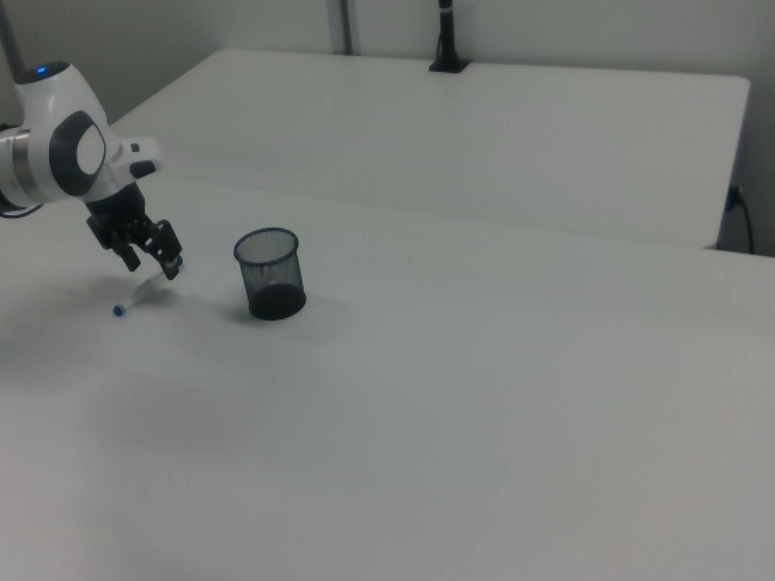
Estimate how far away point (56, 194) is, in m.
1.013
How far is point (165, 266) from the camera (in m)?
1.232
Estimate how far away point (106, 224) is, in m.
1.170
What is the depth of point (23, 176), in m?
0.996
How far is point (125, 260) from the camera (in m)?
1.276
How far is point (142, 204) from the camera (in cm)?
118.8
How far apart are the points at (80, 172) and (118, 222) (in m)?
0.166
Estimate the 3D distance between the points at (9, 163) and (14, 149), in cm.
1.8
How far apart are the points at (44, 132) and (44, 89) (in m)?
0.063
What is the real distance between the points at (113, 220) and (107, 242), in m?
0.112
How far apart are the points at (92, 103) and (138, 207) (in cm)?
16.6
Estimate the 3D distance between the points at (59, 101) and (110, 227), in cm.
20.8
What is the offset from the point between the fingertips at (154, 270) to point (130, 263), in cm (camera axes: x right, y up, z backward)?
-3.8, 1.0, -0.8
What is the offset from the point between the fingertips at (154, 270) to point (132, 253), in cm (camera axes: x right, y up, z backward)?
-3.4, 2.5, -1.0
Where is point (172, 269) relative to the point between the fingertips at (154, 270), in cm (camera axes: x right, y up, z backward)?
3.5, 0.3, 4.2
